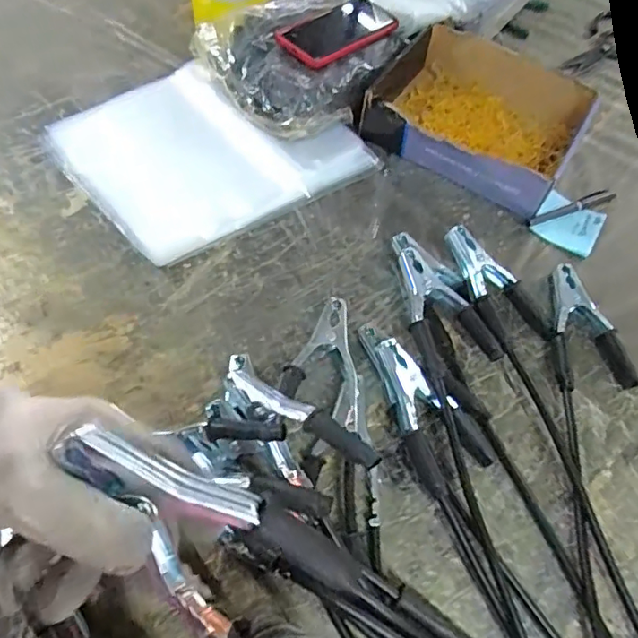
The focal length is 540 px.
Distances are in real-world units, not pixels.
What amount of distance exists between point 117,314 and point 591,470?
1.637 ft

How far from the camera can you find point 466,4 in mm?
807

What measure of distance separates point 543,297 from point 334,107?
0.33 metres

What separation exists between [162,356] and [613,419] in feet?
1.50

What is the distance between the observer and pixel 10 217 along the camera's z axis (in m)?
0.62

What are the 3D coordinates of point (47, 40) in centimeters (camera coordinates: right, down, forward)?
(-37.9, -38.7, 75.7)

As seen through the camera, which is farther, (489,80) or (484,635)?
(489,80)

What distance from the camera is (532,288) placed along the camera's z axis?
61.6 centimetres

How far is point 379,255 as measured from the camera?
626 mm

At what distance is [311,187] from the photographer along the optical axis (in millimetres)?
663

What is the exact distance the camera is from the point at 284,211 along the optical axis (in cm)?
64.3

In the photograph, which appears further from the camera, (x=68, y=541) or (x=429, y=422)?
(x=429, y=422)

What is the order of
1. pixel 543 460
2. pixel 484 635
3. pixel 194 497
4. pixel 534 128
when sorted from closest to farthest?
pixel 194 497 < pixel 484 635 < pixel 543 460 < pixel 534 128

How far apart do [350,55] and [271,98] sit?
120 mm

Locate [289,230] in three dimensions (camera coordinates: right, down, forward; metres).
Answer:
(-0.034, -0.103, 0.636)

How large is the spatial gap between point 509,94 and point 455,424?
1.585 ft

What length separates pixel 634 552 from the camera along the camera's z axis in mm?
488

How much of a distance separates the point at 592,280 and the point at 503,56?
32.8cm

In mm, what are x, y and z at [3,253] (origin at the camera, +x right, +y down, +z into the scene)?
(-345, -72, 595)

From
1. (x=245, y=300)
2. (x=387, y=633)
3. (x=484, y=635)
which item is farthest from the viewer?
(x=245, y=300)

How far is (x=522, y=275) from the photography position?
625 millimetres

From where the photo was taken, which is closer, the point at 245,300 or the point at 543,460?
the point at 543,460

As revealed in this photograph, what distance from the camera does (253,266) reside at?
2.007 feet
